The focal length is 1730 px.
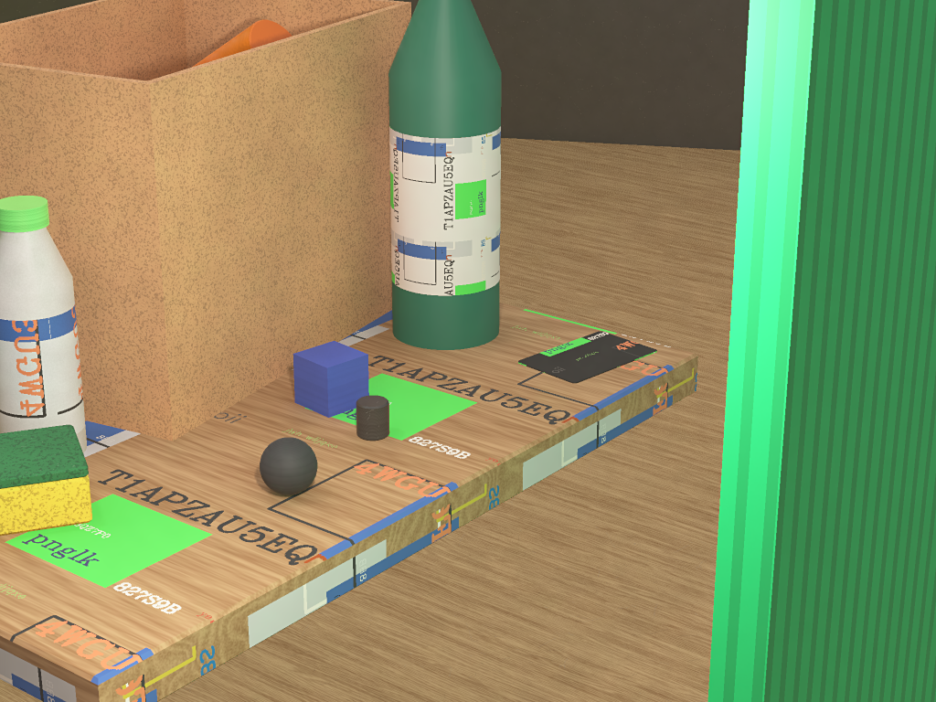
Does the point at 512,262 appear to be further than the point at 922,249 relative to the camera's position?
Yes

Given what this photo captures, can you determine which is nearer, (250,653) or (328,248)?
(328,248)

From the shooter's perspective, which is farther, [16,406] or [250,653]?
[250,653]

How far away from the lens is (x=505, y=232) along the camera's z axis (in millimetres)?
3812

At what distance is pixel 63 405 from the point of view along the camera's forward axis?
39.89 inches

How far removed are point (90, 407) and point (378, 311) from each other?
0.838 ft

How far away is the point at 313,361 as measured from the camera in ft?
3.562

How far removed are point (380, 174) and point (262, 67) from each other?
0.571 feet

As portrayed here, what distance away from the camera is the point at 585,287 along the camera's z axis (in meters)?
3.469

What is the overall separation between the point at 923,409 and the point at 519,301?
279.5cm

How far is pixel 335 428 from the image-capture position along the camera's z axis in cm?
107.3

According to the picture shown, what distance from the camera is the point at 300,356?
109.5cm

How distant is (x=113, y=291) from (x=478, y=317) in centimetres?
27.2

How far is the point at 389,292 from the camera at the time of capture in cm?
126.7

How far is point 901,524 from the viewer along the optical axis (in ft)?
1.998

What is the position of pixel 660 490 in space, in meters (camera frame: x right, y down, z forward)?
(0.289, 0.209, 2.602)

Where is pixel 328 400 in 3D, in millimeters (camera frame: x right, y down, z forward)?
(-87, 31, 1084)
